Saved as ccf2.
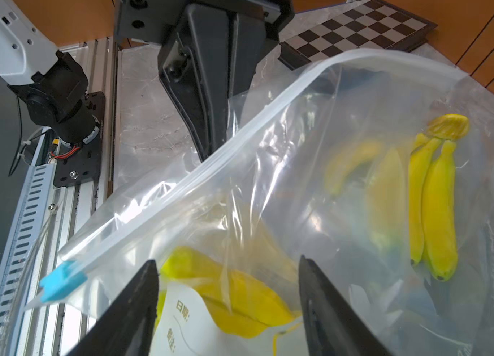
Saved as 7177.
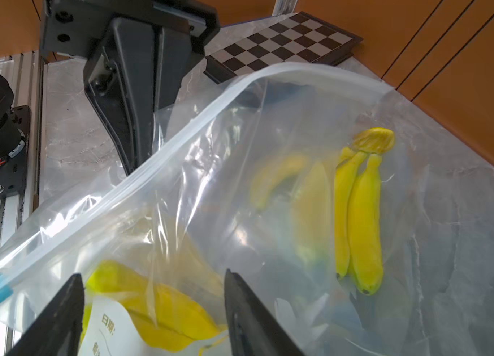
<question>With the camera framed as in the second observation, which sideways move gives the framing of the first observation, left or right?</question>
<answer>Left</answer>
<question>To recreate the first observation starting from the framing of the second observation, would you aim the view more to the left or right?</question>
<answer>Left</answer>
